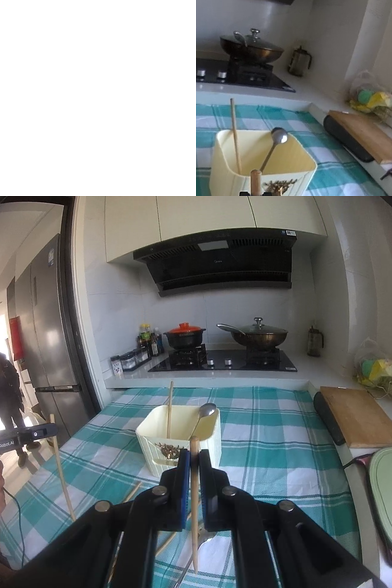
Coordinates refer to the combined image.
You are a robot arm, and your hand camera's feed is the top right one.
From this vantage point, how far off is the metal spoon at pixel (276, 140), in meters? The metal spoon at pixel (276, 140) sits about 0.411 m away.
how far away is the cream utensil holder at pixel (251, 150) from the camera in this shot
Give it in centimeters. 38.8 cm, roughly.
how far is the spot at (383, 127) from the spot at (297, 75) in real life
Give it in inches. My estimate is 25.0 in.
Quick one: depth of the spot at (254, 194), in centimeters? That's 11.0 cm.
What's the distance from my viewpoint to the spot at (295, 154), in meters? 0.402 m or so.
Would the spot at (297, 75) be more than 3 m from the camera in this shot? No.
